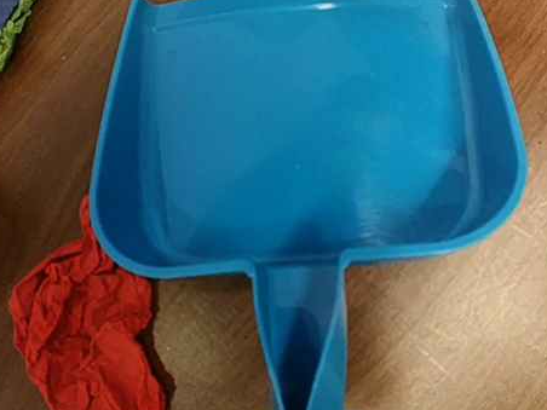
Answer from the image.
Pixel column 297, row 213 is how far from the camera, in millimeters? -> roughly 116 millimeters
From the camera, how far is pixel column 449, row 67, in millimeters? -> roughly 118 millimeters
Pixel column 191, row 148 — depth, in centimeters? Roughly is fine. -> roughly 13 centimeters
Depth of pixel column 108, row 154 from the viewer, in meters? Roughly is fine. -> roughly 0.11 meters
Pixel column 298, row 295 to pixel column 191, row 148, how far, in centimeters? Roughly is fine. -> roughly 6 centimeters
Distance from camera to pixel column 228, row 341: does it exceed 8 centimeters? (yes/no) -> yes
